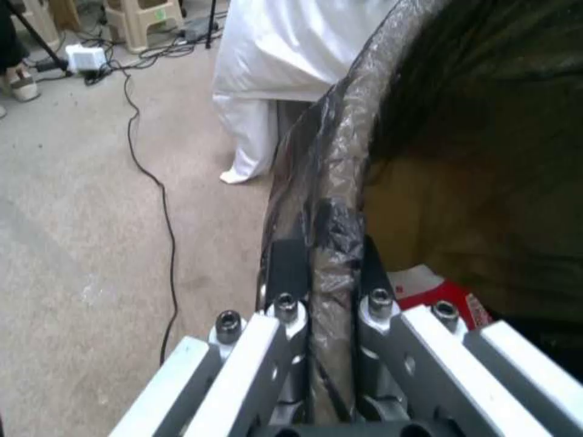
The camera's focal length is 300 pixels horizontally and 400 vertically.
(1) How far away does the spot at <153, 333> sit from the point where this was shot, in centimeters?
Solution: 61.1 centimeters.
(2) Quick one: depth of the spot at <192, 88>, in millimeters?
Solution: 1373 millimeters.
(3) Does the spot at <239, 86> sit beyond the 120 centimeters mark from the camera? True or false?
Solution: False.
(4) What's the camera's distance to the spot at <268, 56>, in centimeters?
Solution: 70.7 centimeters.
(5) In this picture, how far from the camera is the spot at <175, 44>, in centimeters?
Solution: 178.2 centimeters.
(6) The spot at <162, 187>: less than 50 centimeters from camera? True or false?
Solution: False.
